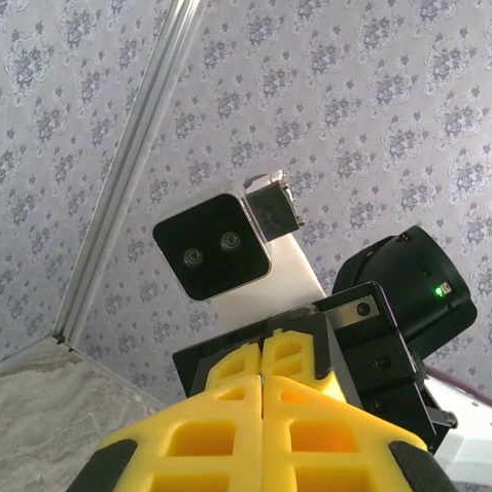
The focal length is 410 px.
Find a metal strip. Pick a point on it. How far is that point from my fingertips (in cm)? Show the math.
Where the fingertips would meet: pixel (261, 399), depth ≈ 9.3 cm
Metal strip: pixel (165, 64), depth ≈ 68.7 cm
Ahead = object depth − fingertip depth = 68.7 − 9.3 = 59.4 cm
Right of the fingertips ≈ -15.7 cm
Down from the fingertips ≈ -34.8 cm
Straight-line distance = √(ahead² + right² + down²) = √(59.4² + (-15.7)² + (-34.8)²) = 70.6 cm
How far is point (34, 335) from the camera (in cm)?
77.6
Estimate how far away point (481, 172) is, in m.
0.620
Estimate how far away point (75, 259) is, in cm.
78.2
